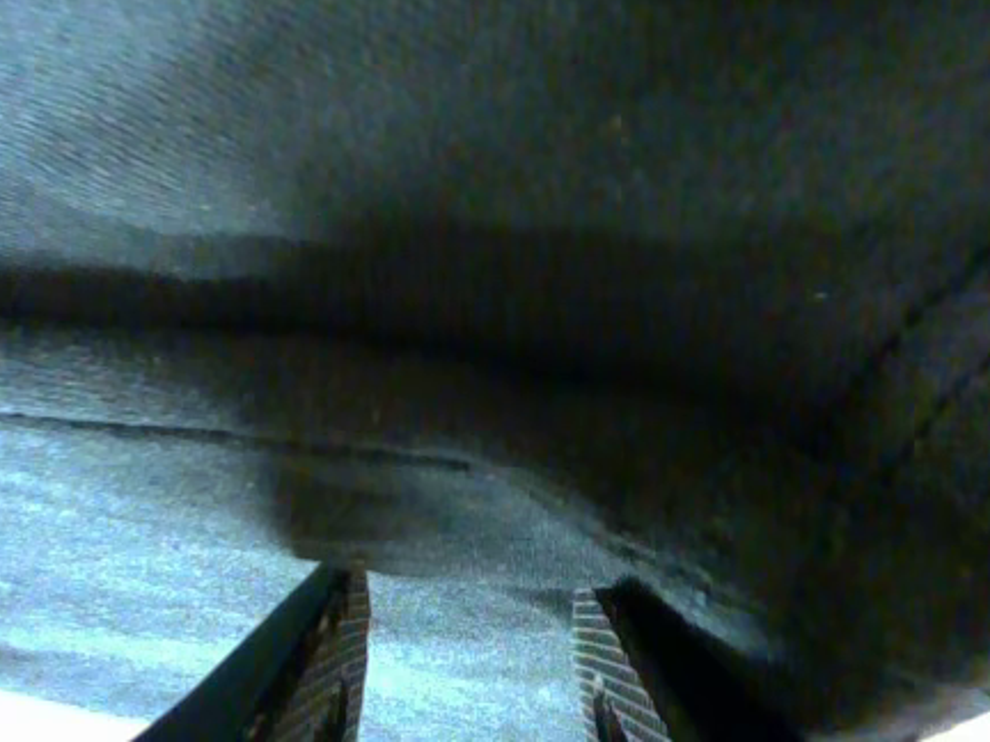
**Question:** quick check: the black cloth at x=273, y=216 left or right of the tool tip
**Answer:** left

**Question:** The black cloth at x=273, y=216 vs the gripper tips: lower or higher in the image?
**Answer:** higher

